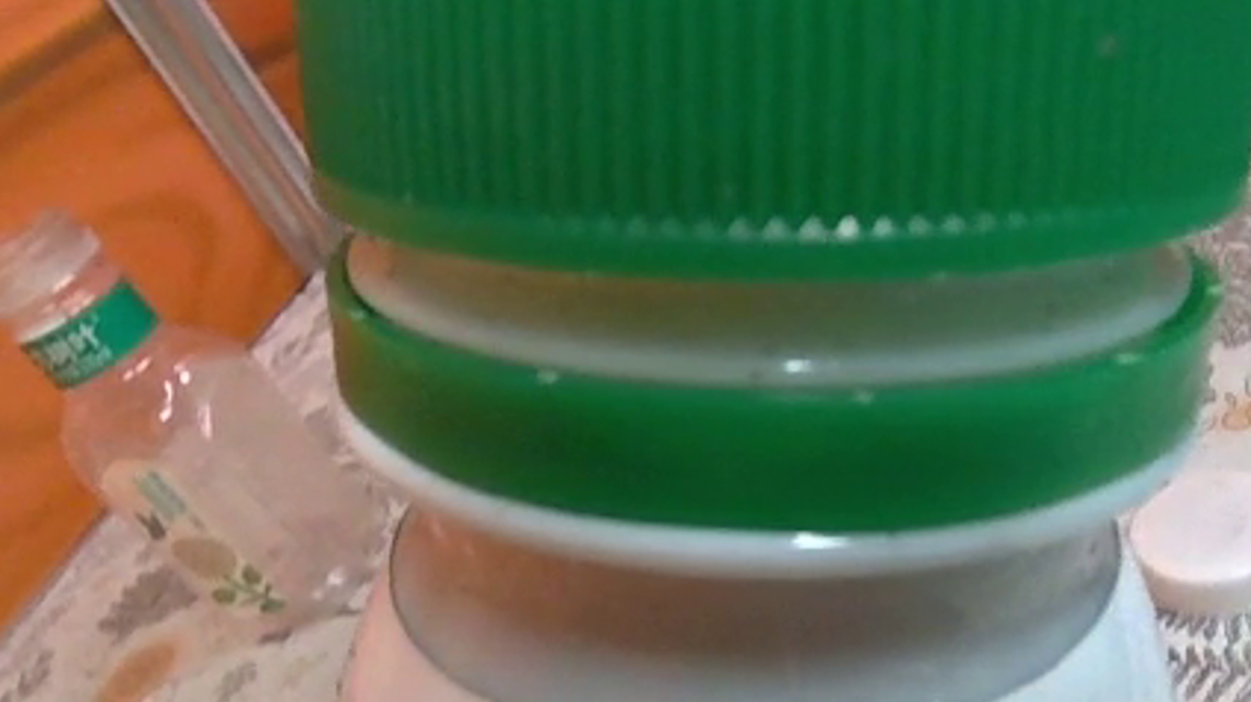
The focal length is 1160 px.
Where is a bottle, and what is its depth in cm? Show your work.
Pixel: (181, 432)
Endpoints: (97, 491), (241, 348)
Apparent size = √((241 − 97)² + (491 − 348)²) = 203 px
Actual size ≈ 6.8 cm
Distance = focal length × actual size ÷ apparent size = 1160 × 6.8 ÷ 203 = 38.9 cm
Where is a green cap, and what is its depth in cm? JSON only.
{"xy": [744, 57], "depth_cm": 4.2}
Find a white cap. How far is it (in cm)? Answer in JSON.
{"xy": [1217, 538], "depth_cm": 27.2}
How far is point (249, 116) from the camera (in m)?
0.73
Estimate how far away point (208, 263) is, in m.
0.73
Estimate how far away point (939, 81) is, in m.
0.04
